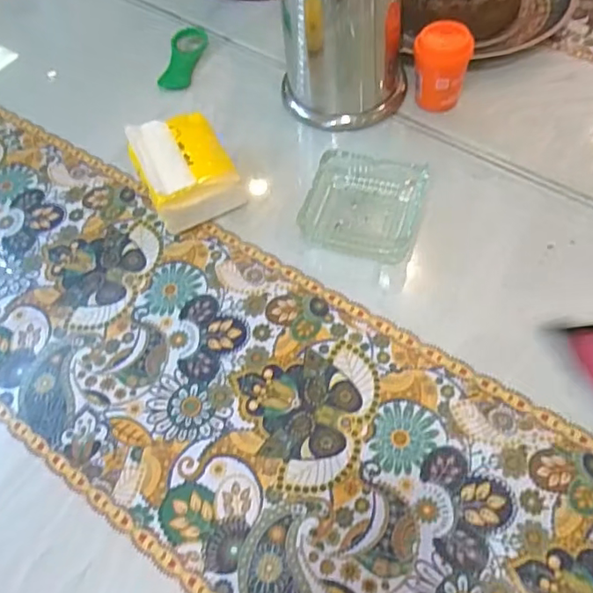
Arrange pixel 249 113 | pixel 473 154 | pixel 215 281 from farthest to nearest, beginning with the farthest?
1. pixel 249 113
2. pixel 473 154
3. pixel 215 281

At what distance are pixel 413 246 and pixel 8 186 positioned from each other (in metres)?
0.446

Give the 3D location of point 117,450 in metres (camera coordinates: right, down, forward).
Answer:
(-0.146, 0.125, 0.460)

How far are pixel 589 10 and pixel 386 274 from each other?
0.473 metres

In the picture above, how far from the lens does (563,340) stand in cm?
47.1

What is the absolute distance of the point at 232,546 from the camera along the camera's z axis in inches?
16.33

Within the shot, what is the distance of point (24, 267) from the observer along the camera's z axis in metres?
0.562

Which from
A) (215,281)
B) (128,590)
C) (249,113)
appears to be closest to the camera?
(128,590)

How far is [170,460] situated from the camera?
45.1cm

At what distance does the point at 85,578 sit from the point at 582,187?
56.3 cm

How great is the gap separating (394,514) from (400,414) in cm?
7.6

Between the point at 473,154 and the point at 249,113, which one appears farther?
the point at 249,113

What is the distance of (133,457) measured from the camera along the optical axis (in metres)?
0.455

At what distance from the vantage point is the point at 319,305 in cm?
51.4

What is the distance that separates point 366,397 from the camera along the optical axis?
0.465 metres

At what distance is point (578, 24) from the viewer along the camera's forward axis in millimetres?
692

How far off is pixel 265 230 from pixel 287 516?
273mm

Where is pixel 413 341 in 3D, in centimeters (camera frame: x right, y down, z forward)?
(10.1, 3.9, 48.7)

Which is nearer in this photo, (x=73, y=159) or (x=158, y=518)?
(x=158, y=518)

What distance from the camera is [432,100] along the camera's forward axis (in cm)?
61.5

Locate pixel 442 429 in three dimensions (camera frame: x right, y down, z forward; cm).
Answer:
(11.5, 10.5, 44.5)

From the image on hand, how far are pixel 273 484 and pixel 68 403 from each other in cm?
19.2

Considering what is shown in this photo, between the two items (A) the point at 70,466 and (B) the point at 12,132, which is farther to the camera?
(B) the point at 12,132
